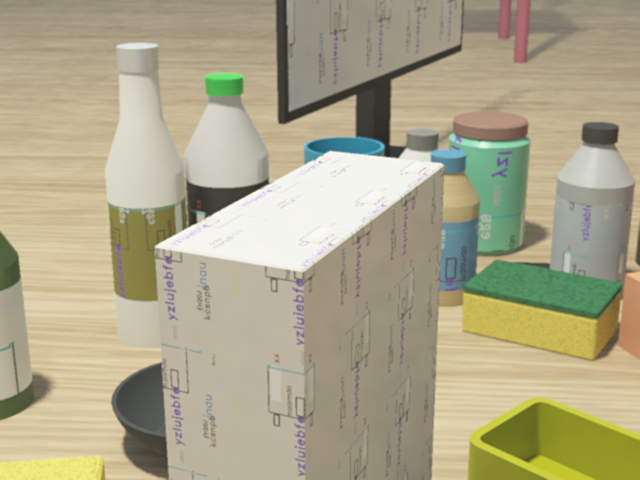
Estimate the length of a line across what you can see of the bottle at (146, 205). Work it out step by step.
Physical span ≈ 23.4 cm
Endpoints: (137, 43), (154, 347)
Apparent span = √((154 − 137)² + (347 − 43)²) = 304 px
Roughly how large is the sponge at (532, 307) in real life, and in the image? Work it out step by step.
Physical span ≈ 12.4 cm
Endpoints: (463, 294), (617, 323)
Apparent span = √((617 − 463)² + (323 − 294)²) = 157 px
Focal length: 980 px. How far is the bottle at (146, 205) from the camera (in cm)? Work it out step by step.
Distance = focal length × physical span ÷ apparent span = 980 × 23.4 ÷ 304 = 75.4 cm
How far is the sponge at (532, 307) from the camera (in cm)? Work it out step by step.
Distance = focal length × physical span ÷ apparent span = 980 × 12.4 ÷ 157 = 77.4 cm
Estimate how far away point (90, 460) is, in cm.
55.4
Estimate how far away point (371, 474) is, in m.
0.42
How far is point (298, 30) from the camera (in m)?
0.97
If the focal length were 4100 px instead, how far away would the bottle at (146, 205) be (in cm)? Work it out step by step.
Distance = focal length × physical span ÷ apparent span = 4100 × 23.4 ÷ 304 = 315.6 cm
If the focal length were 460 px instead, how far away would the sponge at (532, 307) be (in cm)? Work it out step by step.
Distance = focal length × physical span ÷ apparent span = 460 × 12.4 ÷ 157 = 36.3 cm
